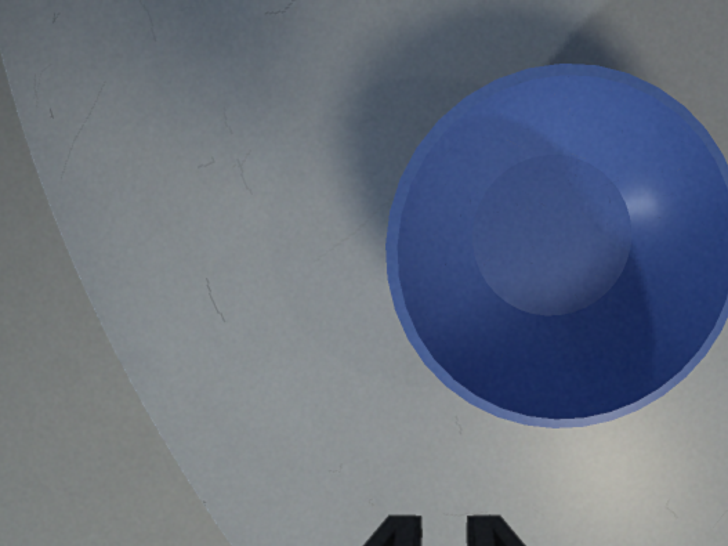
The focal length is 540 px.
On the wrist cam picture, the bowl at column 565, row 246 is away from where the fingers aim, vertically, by 30 millimeters up.
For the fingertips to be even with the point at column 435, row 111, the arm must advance 98 millimeters.
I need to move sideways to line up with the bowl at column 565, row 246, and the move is 39 millimeters to the right.
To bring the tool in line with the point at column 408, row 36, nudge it left.
